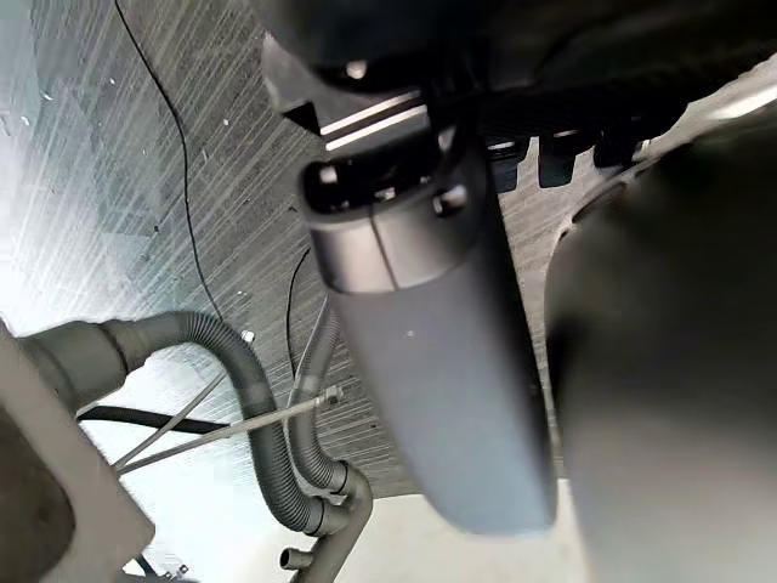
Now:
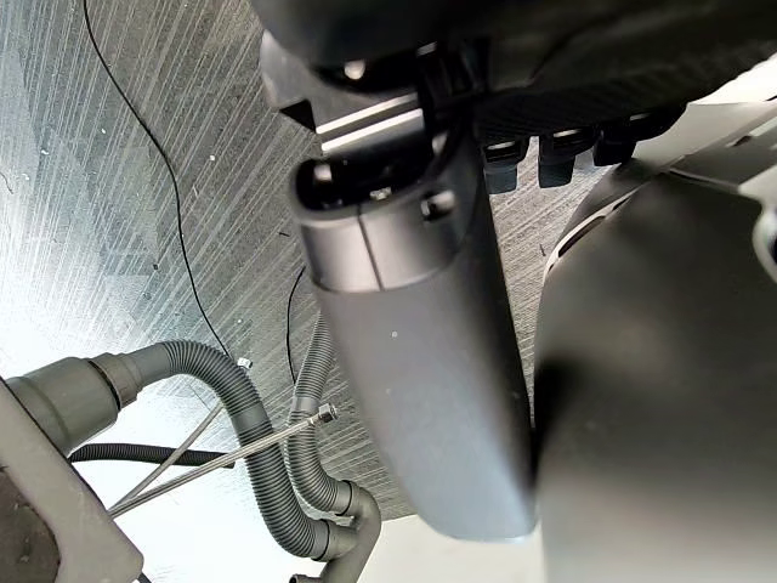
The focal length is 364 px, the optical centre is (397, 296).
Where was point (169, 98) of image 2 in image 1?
[185, 54]
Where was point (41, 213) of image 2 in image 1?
[40, 160]
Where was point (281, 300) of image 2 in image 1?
[284, 276]
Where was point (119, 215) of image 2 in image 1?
[122, 171]
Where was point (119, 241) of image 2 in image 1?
[120, 198]
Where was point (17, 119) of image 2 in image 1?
[22, 60]
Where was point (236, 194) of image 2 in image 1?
[247, 163]
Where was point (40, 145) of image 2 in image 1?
[43, 89]
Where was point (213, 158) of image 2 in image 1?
[226, 122]
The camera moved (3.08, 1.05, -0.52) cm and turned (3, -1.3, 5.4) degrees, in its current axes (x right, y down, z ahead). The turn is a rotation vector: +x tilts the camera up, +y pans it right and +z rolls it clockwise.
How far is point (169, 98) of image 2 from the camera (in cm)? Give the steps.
Match in image 1: (185, 54)
Lens distortion: small
Corrected for the turn = (185, 54) rotated by (-3, 1.3, -5.4) degrees = (182, 103)
Disparity in x = 182 - 169 = 13 px
Pixels from centre = 182 - 397 = -215 px
Depth = (focal length × move right - pixels from centre × move ahead) / disparity = (364 × 3.08 - (-215) × (-0.52)) / 13 = (1121.12 - 111.8) / 13 = 1009.32 / 13 = 77.6 cm
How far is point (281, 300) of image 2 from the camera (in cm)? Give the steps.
Match in image 1: (284, 276)
Lens distortion: small
Corrected for the turn = (284, 276) rotated by (-3, 1.3, -5.4) degrees = (293, 305)
Disparity in x = 293 - 281 = 12 px
Pixels from centre = 293 - 397 = -104 px
Depth = (focal length × move right - pixels from centre × move ahead) / disparity = (364 × 3.08 - (-104) × (-0.52)) / 12 = (1121.12 - 54.08) / 12 = 1067.04 / 12 = 88.9 cm
